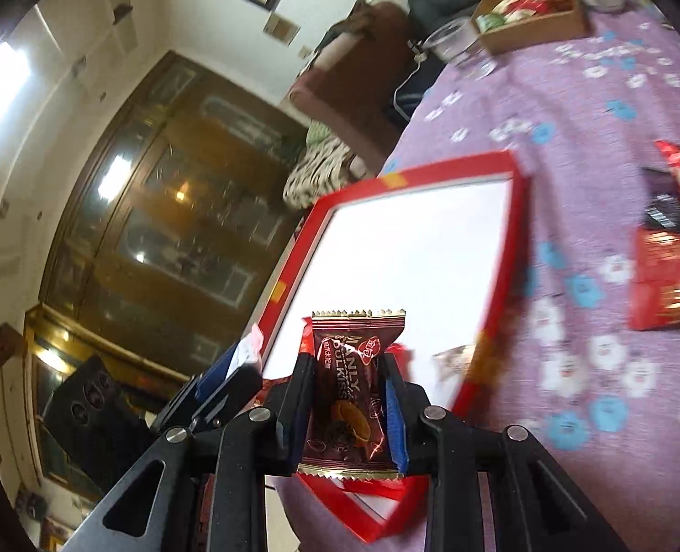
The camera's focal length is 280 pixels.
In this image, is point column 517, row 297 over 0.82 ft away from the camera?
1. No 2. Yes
1
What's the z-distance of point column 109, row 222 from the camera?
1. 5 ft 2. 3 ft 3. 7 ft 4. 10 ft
3
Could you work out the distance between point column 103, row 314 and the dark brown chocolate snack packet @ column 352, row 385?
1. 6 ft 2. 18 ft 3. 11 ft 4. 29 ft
3
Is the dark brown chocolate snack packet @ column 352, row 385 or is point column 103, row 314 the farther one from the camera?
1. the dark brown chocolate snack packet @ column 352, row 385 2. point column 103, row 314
2
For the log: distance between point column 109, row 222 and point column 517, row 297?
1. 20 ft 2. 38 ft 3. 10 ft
3
